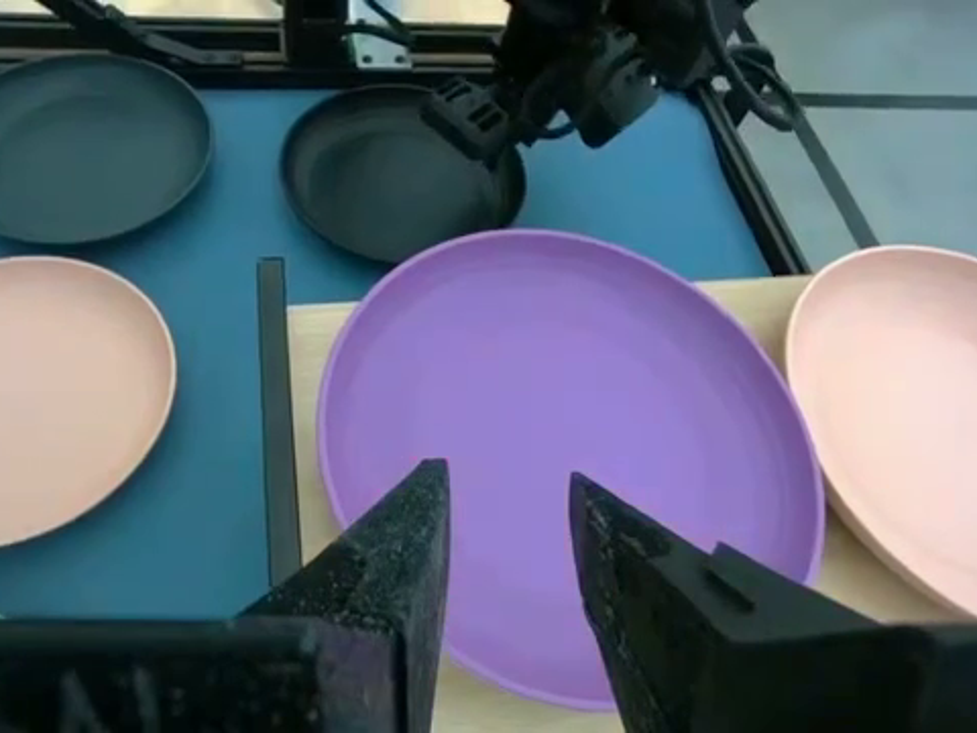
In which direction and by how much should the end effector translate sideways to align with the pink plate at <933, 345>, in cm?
Right: 25.8 cm.
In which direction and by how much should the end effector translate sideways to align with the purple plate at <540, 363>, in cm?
Right: 3.5 cm.
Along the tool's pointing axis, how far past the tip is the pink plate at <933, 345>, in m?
About 0.240 m.
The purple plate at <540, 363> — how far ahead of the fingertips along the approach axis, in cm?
About 17.7 cm.
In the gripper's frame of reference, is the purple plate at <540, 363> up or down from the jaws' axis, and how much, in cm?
Down: 4.3 cm.
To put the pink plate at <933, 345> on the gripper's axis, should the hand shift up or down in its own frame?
Down.
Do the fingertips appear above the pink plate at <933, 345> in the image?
No.
